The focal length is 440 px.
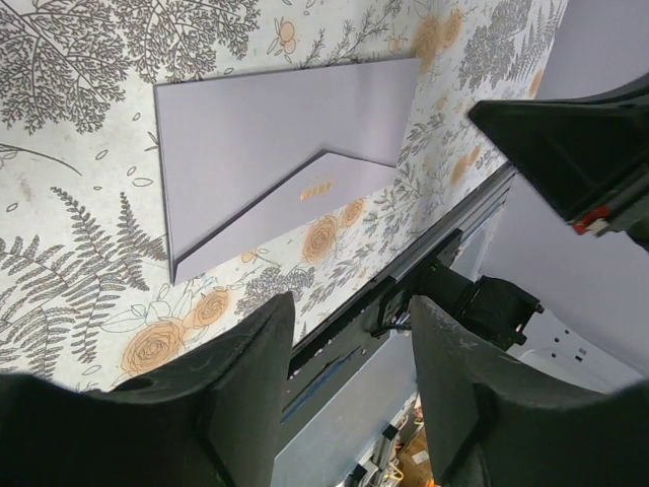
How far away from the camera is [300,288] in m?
0.364

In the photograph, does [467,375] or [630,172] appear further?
[630,172]

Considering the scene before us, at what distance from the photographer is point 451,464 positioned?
0.084 meters

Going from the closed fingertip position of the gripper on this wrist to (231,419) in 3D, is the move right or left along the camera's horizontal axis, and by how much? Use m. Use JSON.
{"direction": "left", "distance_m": 0.025}

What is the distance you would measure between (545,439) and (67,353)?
0.756 ft

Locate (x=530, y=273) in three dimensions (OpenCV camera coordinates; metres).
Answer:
(0.412, 0.060, 0.841)

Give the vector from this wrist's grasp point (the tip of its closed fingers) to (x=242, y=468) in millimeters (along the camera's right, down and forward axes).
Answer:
(-25, 24, -63)

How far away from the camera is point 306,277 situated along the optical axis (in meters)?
0.364

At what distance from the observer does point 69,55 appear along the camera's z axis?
0.528 feet

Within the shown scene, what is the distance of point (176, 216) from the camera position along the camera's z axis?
0.230 metres

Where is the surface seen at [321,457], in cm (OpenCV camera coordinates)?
(-0.3, 31.3, 63.5)

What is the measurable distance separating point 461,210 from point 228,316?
0.430 metres

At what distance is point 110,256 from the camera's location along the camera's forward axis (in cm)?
21.3

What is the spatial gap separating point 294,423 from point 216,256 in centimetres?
29.2

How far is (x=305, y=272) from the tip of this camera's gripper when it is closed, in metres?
0.211

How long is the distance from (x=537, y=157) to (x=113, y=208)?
22.4 cm

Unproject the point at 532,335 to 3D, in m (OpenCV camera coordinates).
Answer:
(0.245, 0.108, 0.493)

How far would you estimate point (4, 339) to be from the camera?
0.192m

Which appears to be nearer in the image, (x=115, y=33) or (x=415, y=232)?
(x=115, y=33)

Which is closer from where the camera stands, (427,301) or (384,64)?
(427,301)

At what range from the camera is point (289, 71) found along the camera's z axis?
0.800ft

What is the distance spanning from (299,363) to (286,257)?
0.152 metres

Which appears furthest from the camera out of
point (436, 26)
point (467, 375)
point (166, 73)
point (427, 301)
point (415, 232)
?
point (415, 232)

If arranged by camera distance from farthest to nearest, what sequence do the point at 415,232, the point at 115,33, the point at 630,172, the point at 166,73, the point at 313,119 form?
the point at 415,232
the point at 313,119
the point at 630,172
the point at 166,73
the point at 115,33

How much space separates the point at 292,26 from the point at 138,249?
139mm

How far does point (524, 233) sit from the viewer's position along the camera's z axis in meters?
0.811

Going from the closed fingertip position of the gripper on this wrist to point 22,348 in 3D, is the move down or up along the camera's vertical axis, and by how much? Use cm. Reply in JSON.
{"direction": "down", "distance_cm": 2.6}
